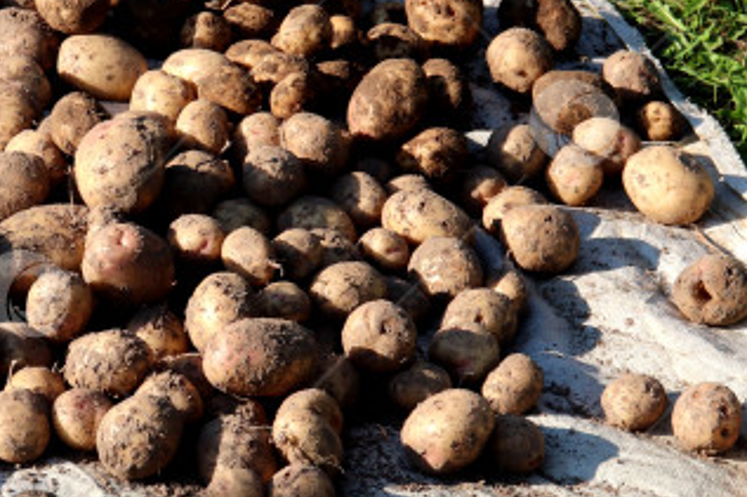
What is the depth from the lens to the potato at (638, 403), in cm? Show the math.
Opposite edges: (600, 403), (668, 403)
True size parallel to the image plane ~ 15.9 cm
Apparent size = 668 - 600 = 68 px
Focal length ~ 1540 px
Depth = focal length * true size / apparent size = 1540 * 15.9 / 68 = 360.1 cm
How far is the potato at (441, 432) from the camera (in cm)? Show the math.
Opposite edges: (399, 431), (492, 431)
True size parallel to the image plane ~ 20.6 cm
Apparent size = 492 - 399 = 93 px
Depth = focal length * true size / apparent size = 1540 * 20.6 / 93 = 341.1 cm
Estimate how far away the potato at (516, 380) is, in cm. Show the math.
Opposite edges: (481, 384), (544, 384)
True size parallel to the image plane ~ 14.5 cm
Apparent size = 544 - 481 = 63 px
Depth = focal length * true size / apparent size = 1540 * 14.5 / 63 = 354.4 cm
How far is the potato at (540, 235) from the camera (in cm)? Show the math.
Opposite edges: (502, 238), (580, 238)
True size parallel to the image plane ~ 20.2 cm
Apparent size = 580 - 502 = 78 px
Depth = focal length * true size / apparent size = 1540 * 20.2 / 78 = 398.8 cm
